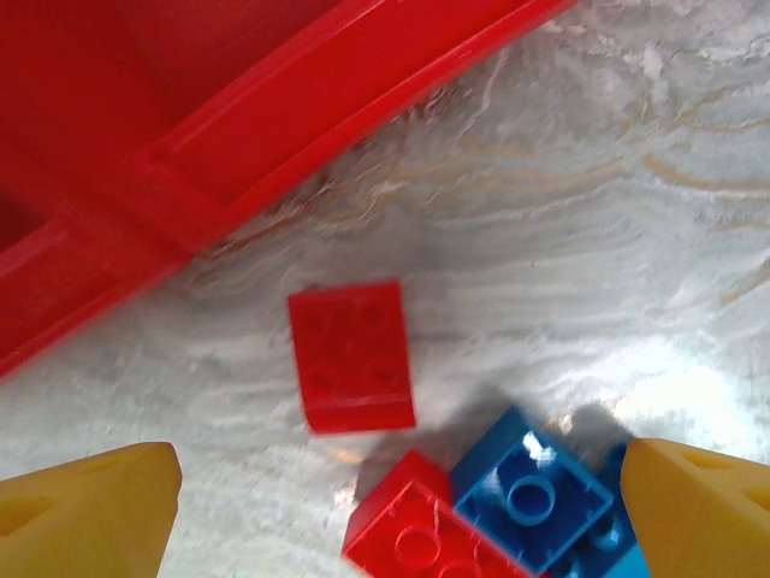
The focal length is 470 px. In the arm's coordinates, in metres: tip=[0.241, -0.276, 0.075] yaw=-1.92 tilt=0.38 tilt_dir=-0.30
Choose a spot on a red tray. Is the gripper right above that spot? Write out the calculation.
Red tray: at (159, 121)
Going straight down, the gripper lands at: (400, 405)
Gap right in the picture ~ -0.061 m
Gap up in the picture ~ 0.076 m
Picture right, in the arm's axes = (cos(yaw), sin(yaw)) = (cos(-1.92), sin(-1.92)) = (-0.342, -0.940)
Picture up, in the arm's axes = (-sin(yaw), cos(yaw)) = (0.940, -0.342)
Move = gap right * picture right + gap up * picture up = -0.061 * (-0.342, -0.940) + 0.076 * (0.940, -0.342) = (0.092, 0.031) m
Goal = tip + move = (0.241, -0.276) + (0.092, 0.031) = (0.333, -0.245) m
Distance to move = sqrt(0.092**2 + 0.031**2) = 0.097 m
Lined up (within 0.02 m)? 0.097 >= 0.02, so no
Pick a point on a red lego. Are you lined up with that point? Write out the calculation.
Red lego: at (349, 330)
Going straight down, the gripper lands at: (400, 405)
Gap right in the picture ~ -0.013 m
Gap up in the picture ~ 0.022 m
Picture right, in the arm's axes = (cos(yaw), sin(yaw)) = (cos(-1.92), sin(-1.92)) = (-0.342, -0.940)
Picture up, in the arm's axes = (-sin(yaw), cos(yaw)) = (0.940, -0.342)
Move = gap right * picture right + gap up * picture up = -0.013 * (-0.342, -0.940) + 0.022 * (0.940, -0.342) = (0.025, 0.005) m
Goal = tip + move = (0.241, -0.276) + (0.025, 0.005) = (0.266, -0.271) m
Distance to move = sqrt(0.025**2 + 0.005**2) = 0.025 m
Lined up (within 0.02 m)? 0.025 >= 0.02, so no
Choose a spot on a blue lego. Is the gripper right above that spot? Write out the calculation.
Blue lego: at (520, 487)
Going straight down, the gripper lands at: (400, 405)
Gap right in the picture ~ 0.034 m
Gap up in the picture ~ -0.023 m
Picture right, in the arm's axes = (cos(yaw), sin(yaw)) = (cos(-1.92), sin(-1.92)) = (-0.342, -0.940)
Picture up, in the arm's axes = (-sin(yaw), cos(yaw)) = (0.940, -0.342)
Move = gap right * picture right + gap up * picture up = 0.034 * (-0.342, -0.940) + (-0.023) * (0.940, -0.342) = (-0.033, -0.024) m
Goal = tip + move = (0.241, -0.276) + (-0.033, -0.024) = (0.208, -0.300) m
Distance to move = sqrt((-0.033)**2 + (-0.024)**2) = 0.041 m
Lined up (within 0.02 m)? 0.041 >= 0.02, so no
